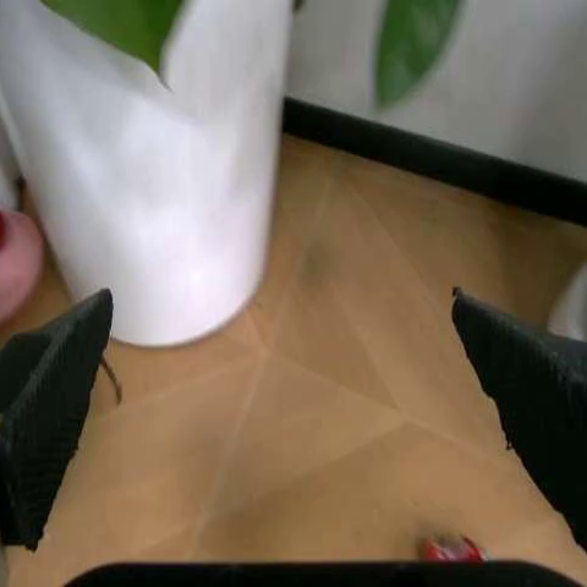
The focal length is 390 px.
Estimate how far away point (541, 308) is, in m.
0.614
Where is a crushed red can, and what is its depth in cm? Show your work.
Pixel: (443, 547)
Edges: (420, 548), (479, 548)
Apparent size = 479 - 420 = 59 px
Actual size ≈ 6.0 cm
Depth = focal length · actual size / apparent size = 390 · 6.0 / 59 = 39.7 cm
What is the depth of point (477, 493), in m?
0.469
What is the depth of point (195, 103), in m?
0.368
